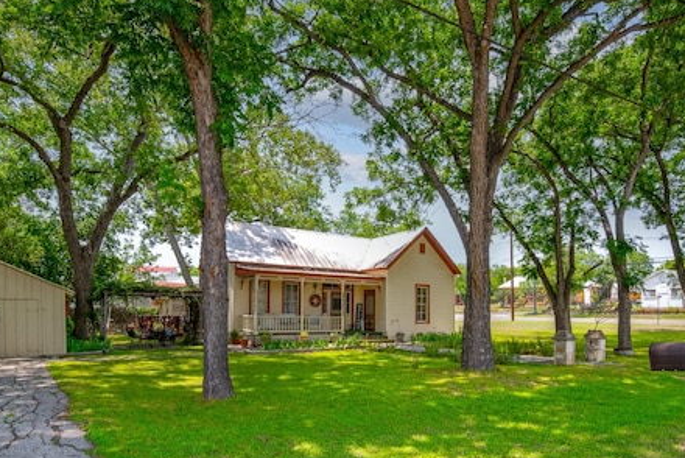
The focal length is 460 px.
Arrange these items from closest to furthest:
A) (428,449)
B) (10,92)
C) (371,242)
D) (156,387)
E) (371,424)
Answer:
(428,449), (371,424), (156,387), (10,92), (371,242)

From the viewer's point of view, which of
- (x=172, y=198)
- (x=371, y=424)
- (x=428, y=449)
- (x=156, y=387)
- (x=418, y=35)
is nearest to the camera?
(x=428, y=449)

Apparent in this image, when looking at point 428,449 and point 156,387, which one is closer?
point 428,449

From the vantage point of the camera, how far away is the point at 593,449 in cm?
459

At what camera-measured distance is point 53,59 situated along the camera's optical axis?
1493cm

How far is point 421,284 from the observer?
2106 centimetres

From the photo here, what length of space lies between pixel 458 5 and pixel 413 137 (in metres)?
4.17

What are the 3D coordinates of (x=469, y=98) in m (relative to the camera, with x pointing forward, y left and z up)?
(13.48, -3.72, 3.74)

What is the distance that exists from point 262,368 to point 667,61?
1311 centimetres

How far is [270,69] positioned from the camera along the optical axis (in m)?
10.1

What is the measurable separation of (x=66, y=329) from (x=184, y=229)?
32.0ft

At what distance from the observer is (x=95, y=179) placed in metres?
19.4

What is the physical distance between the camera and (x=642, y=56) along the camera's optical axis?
13.2 m

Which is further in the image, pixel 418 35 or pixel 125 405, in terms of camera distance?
pixel 418 35

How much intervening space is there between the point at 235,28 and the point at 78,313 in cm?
1264

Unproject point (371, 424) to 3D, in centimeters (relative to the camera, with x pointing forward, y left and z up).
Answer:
(573, -38, -253)

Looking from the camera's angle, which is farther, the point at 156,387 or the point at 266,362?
the point at 266,362

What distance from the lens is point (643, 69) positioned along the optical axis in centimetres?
1268

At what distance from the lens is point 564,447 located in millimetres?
4682

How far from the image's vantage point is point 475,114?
10710 mm

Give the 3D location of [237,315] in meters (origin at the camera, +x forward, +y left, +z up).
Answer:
(17.94, 4.08, -3.43)

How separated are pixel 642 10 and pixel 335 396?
10195mm

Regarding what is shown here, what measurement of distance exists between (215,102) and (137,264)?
2386 centimetres
